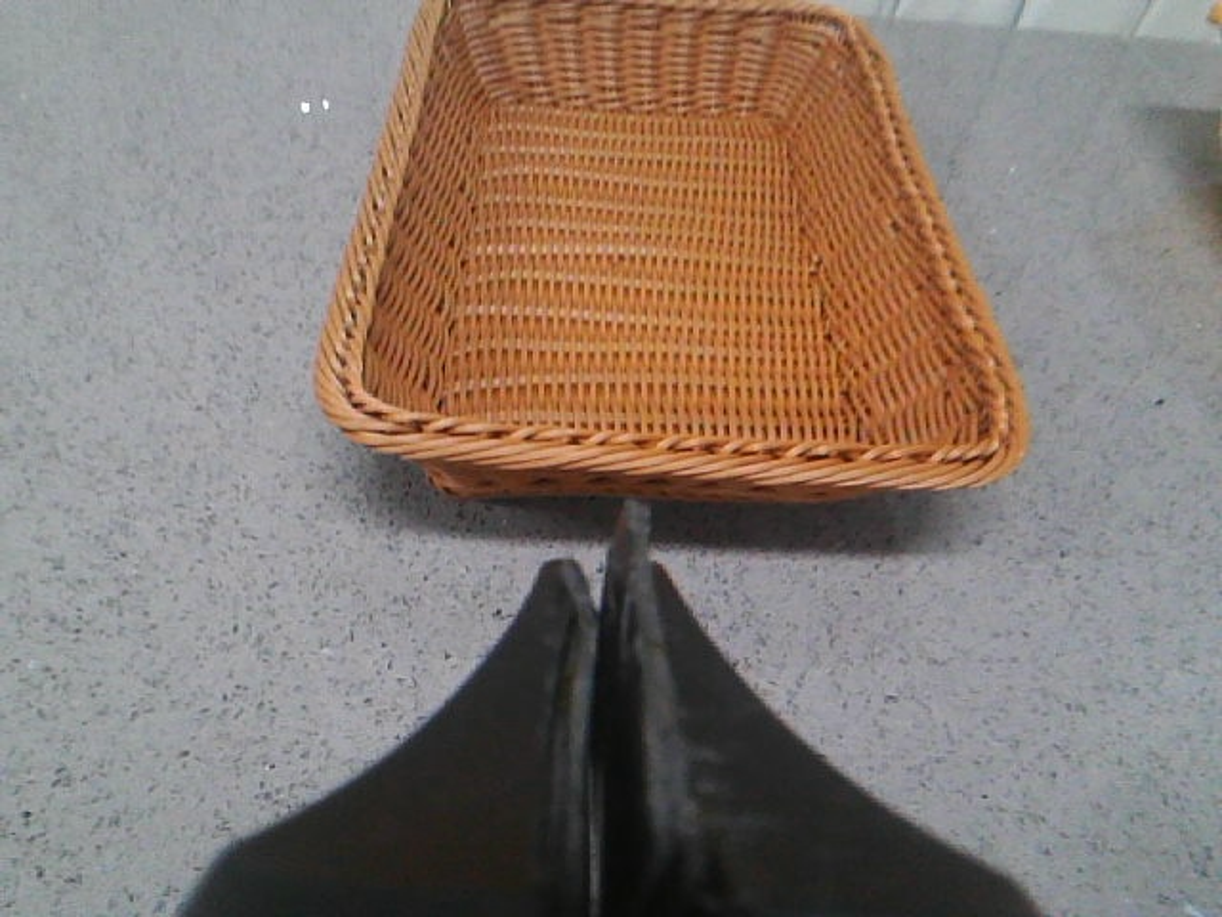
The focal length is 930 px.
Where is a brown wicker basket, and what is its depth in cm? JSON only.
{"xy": [655, 262], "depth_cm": 44.6}
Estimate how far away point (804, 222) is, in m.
0.480
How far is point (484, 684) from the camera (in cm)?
8.8
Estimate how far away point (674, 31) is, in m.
0.523
